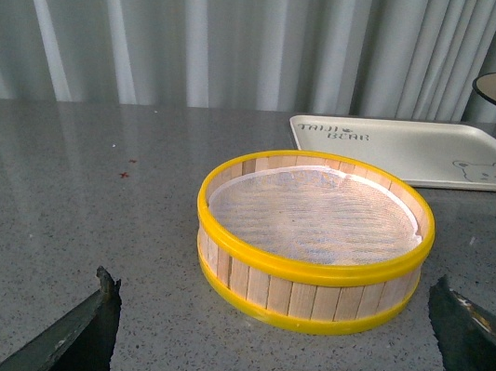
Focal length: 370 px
breadth of the round yellow-rimmed wooden steamer basket (inches) = 7.9
distance from camera to the round yellow-rimmed wooden steamer basket (inches) = 11.0
